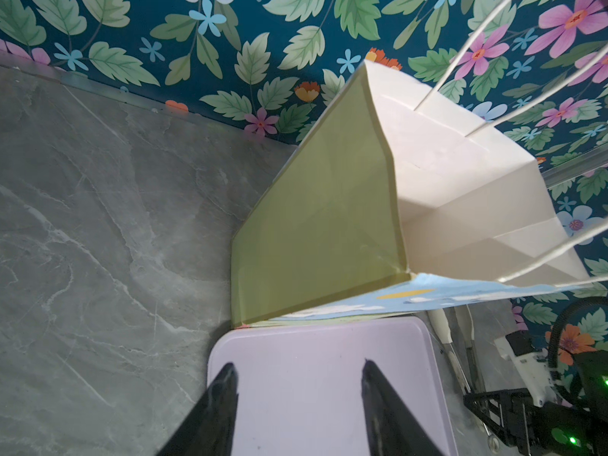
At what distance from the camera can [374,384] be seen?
3.12 inches

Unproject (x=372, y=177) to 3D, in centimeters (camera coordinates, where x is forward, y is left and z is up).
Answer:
(12.1, -3.2, 2.2)

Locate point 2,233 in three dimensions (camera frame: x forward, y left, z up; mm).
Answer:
(239, 288, -4)

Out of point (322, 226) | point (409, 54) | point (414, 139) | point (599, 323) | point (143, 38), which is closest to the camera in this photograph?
point (322, 226)

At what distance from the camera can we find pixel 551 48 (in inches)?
14.81

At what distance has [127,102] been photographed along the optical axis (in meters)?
0.35

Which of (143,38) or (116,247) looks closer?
(116,247)

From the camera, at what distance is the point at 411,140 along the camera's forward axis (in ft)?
0.64

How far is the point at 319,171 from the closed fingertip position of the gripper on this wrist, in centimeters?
11.2

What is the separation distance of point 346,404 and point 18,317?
1.209ft

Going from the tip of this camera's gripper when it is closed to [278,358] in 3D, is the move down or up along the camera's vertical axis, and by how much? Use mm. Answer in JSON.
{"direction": "down", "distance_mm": 103}

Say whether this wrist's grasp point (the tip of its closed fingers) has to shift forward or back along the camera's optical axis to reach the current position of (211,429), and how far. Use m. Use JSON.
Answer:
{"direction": "back", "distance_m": 0.027}

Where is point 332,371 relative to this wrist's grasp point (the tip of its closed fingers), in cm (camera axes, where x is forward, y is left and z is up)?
(25.8, -4.0, -13.4)

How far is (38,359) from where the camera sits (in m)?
0.22

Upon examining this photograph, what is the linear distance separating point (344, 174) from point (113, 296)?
0.27m

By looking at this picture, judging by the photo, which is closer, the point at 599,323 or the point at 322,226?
the point at 322,226

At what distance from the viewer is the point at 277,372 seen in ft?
1.03

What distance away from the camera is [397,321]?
0.44 meters

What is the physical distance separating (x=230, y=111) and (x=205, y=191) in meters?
0.14

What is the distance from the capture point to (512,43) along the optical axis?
36.6cm

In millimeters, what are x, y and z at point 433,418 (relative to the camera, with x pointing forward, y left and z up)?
(410, -208, -289)

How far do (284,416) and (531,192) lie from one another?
337 millimetres

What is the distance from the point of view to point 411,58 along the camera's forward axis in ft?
1.22

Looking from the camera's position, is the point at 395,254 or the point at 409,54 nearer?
the point at 395,254

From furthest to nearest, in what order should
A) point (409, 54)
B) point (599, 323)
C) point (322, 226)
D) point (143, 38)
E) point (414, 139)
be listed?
point (599, 323), point (409, 54), point (143, 38), point (414, 139), point (322, 226)

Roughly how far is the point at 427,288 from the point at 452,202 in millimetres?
210

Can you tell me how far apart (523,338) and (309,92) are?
1.591 ft
